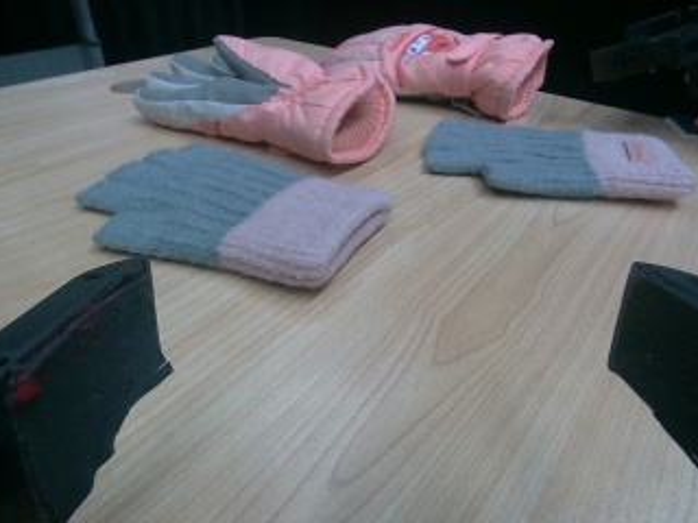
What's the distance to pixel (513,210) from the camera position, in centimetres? approximately 26.8 centimetres
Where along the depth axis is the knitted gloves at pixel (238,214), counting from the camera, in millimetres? approximately 229 millimetres
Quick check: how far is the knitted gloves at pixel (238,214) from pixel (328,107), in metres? approximately 0.095 metres
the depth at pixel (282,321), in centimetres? approximately 18.8 centimetres
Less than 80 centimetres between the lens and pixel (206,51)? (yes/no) yes
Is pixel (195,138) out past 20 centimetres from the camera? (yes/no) yes
